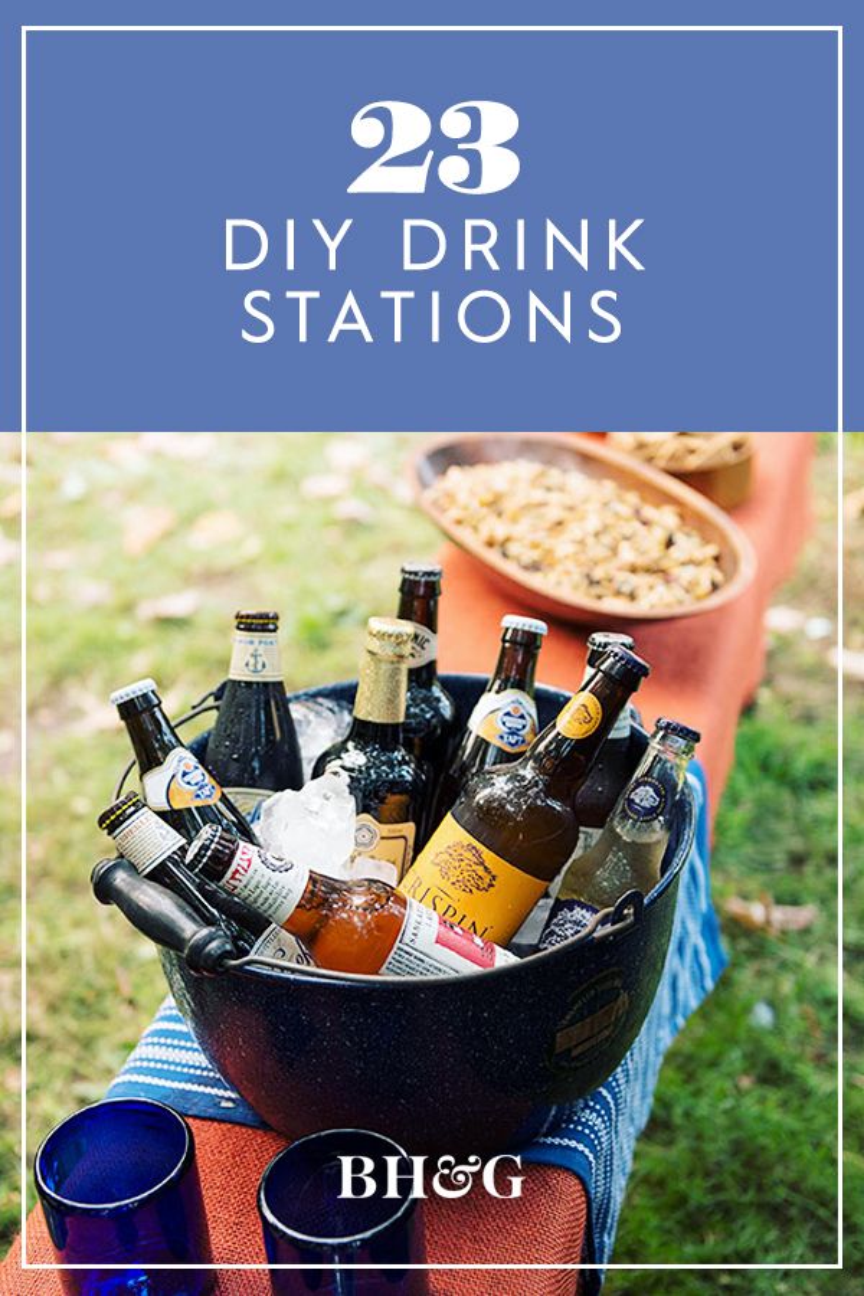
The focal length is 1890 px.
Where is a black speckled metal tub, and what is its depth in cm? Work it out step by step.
Pixel: (439, 1026)
Opposite edges: (228, 1077), (664, 956)
Size in pixels = √((664 - 228)² + (1077 - 956)²) = 452 px
True size ≈ 28.3 cm
Depth = focal length · true size / size in pixels = 1890 · 28.3 / 452 = 118.3 cm
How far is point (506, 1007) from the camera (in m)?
1.158
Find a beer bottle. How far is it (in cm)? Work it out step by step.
Pixel: (342, 913)
Opposite edges: (189, 853), (511, 962)
Size in pixels = √((511 - 189)² + (962 - 853)²) = 340 px
True size ≈ 21.9 cm
Depth = focal length · true size / size in pixels = 1890 · 21.9 / 340 = 121.7 cm
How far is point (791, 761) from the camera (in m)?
2.809
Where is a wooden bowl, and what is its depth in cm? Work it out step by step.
Pixel: (589, 467)
Opposite edges: (414, 464), (753, 573)
Size in pixels = √((753 - 414)² + (573 - 464)²) = 356 px
True size ≈ 40.3 cm
Depth = focal length · true size / size in pixels = 1890 · 40.3 / 356 = 214.0 cm
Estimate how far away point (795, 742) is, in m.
2.856
